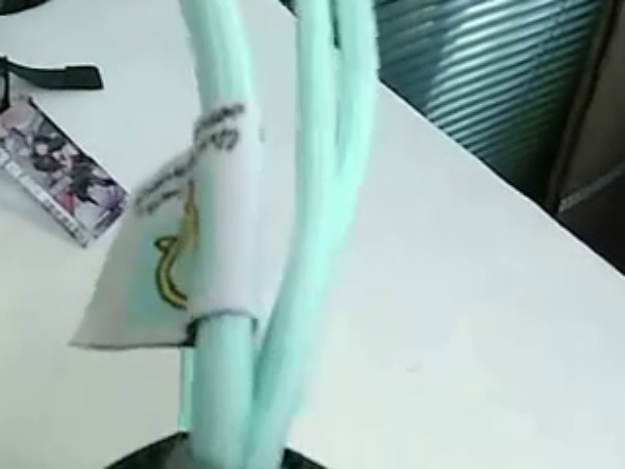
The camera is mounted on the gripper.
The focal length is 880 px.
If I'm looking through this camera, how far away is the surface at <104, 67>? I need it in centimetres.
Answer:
62.8 centimetres
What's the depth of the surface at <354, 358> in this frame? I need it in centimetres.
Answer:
49.8 centimetres
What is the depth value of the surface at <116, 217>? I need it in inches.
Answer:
20.8 inches
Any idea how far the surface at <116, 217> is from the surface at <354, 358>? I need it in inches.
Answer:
6.5 inches
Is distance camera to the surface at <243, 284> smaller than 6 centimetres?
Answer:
no
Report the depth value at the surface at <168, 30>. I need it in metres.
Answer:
0.666 metres
